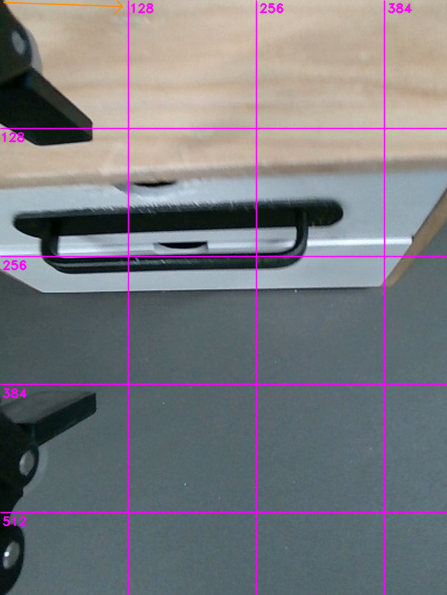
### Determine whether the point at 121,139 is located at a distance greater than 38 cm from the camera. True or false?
false

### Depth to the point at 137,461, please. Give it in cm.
38.2 cm

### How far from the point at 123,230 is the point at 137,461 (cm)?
21.7 cm

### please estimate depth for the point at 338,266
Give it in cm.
34.0 cm

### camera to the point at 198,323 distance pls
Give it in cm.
40.9 cm

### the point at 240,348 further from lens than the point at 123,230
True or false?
true

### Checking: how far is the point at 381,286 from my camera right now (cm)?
39.4 cm

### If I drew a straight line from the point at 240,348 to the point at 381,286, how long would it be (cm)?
14.3 cm

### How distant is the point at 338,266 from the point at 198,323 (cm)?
14.4 cm

